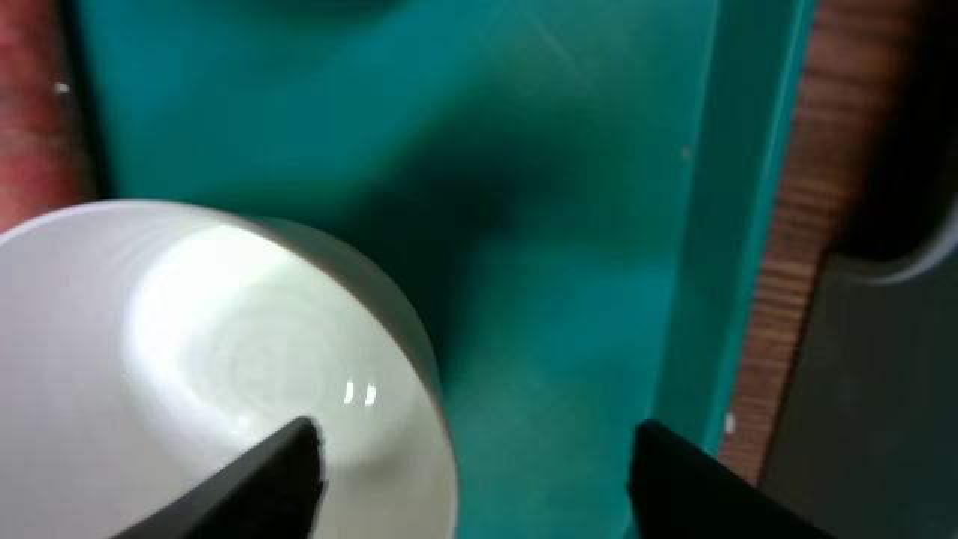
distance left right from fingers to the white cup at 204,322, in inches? left 3.1
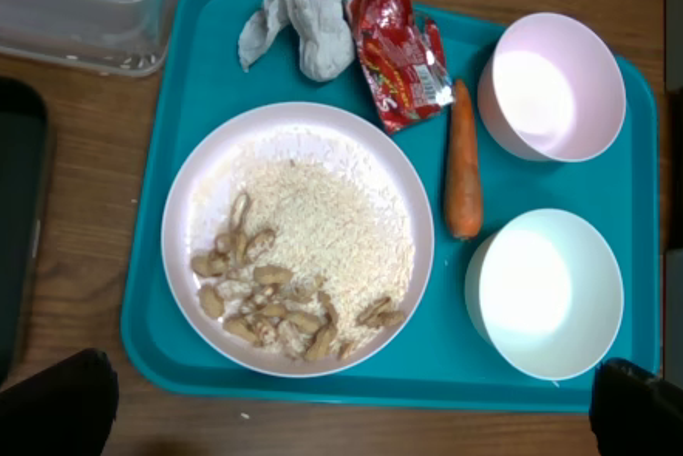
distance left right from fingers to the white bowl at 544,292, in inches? right 5.9
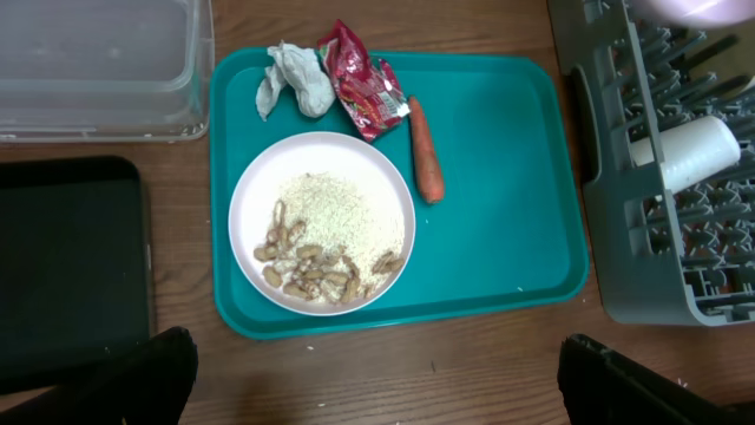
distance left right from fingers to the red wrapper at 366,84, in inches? left 0.6
